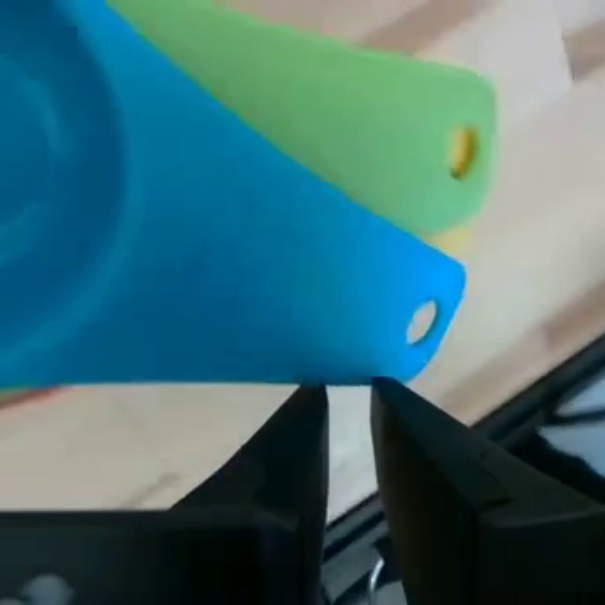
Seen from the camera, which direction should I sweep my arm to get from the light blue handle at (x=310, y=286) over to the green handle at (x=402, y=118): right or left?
right
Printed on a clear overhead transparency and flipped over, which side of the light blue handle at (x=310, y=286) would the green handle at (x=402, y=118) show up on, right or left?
left
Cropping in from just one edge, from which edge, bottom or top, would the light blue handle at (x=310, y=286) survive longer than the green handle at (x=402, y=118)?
top
